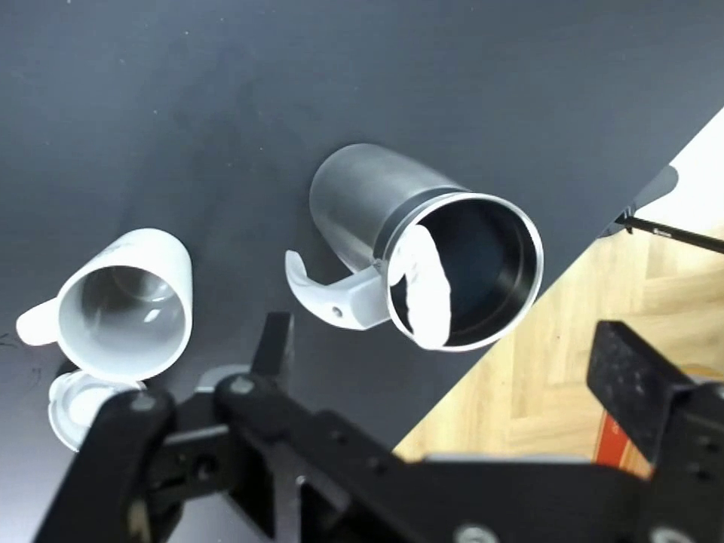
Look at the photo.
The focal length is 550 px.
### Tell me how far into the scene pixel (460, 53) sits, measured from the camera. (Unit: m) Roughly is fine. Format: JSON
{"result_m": 0.48}

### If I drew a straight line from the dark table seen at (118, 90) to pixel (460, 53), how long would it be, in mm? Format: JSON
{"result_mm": 285}

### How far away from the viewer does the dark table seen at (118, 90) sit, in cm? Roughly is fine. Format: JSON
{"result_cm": 43}

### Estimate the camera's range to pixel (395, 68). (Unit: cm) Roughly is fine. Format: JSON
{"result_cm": 47}

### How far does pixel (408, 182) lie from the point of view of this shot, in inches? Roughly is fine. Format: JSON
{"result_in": 13}

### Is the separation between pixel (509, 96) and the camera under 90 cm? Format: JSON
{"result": true}

